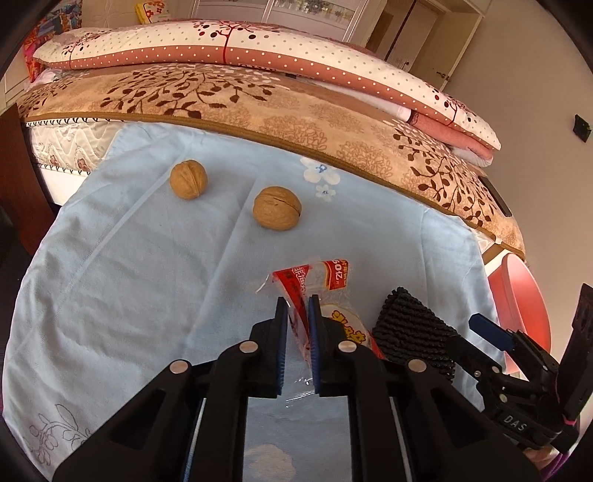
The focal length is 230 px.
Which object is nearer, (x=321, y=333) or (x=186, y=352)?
(x=321, y=333)

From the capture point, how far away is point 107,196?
0.15 meters

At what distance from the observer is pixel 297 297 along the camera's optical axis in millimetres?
124

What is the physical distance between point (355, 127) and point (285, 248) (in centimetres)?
30.7

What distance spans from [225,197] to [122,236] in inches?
3.83

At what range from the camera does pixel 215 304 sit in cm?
14.0

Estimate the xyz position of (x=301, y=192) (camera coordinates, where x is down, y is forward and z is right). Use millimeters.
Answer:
(-52, 224, 4)

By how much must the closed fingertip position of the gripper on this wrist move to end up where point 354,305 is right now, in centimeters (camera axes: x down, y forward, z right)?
(1.4, 4.3, 4.5)

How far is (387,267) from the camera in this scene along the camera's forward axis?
0.682 ft

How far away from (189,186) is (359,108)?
43.9 cm

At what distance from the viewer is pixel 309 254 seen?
186 mm

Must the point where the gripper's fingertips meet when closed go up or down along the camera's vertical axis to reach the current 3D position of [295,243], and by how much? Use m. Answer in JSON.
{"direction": "up", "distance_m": 0.035}

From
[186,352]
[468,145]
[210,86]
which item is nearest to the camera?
[186,352]

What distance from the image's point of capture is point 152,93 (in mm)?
279

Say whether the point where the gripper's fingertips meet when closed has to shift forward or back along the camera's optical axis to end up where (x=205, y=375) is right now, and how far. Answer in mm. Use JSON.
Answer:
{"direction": "back", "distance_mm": 62}

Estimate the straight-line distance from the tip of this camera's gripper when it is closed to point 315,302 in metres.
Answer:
0.02

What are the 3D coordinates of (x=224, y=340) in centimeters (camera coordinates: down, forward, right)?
(6.0, 12.8, -4.6)

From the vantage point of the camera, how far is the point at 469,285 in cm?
23.5

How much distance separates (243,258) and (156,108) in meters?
0.32

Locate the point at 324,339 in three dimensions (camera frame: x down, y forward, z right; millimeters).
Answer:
(38, 86, 11)

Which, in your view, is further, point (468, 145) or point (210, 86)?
point (468, 145)

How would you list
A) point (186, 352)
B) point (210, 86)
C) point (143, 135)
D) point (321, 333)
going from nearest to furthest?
point (321, 333) → point (186, 352) → point (143, 135) → point (210, 86)

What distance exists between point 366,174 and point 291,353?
0.31m

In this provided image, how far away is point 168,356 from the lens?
0.360 ft

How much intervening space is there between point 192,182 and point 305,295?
0.13 metres

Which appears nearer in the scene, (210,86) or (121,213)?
(121,213)

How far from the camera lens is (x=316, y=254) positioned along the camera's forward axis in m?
0.19
